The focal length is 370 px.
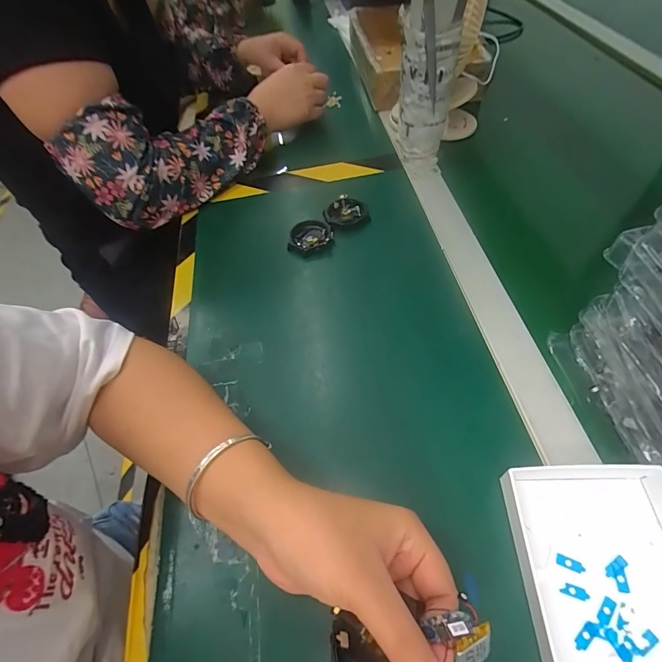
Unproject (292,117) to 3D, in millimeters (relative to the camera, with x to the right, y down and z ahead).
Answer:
(-59, -329, 574)

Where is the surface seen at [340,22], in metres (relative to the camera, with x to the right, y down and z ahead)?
(0.021, -0.651, 0.787)

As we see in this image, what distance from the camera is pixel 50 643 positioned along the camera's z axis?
208 millimetres

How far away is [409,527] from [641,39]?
128.2 cm

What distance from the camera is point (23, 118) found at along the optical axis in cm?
40.0

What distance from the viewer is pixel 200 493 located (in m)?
0.22

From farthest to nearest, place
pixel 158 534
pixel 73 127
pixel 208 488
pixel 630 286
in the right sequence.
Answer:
pixel 73 127 > pixel 158 534 > pixel 630 286 > pixel 208 488

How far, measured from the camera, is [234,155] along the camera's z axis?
49.6 cm

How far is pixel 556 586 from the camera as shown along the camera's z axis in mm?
235

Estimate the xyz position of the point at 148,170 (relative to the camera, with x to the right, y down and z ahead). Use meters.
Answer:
(-0.208, -0.182, 0.425)

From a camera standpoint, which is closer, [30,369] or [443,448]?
[30,369]

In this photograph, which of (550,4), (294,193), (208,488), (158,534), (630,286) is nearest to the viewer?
(208,488)

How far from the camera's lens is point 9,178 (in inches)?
20.21

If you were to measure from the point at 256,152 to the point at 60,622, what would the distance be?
52.2cm

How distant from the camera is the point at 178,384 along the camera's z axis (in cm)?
27.8

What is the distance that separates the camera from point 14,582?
0.20 m

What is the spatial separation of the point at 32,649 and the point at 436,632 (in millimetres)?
213

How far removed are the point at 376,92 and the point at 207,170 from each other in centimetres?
30.1

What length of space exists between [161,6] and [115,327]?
2.248 ft

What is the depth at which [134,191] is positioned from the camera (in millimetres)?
432

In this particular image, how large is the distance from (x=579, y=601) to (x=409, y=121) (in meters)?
0.47

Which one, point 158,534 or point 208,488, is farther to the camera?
point 158,534

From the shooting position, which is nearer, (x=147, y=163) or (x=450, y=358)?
(x=147, y=163)
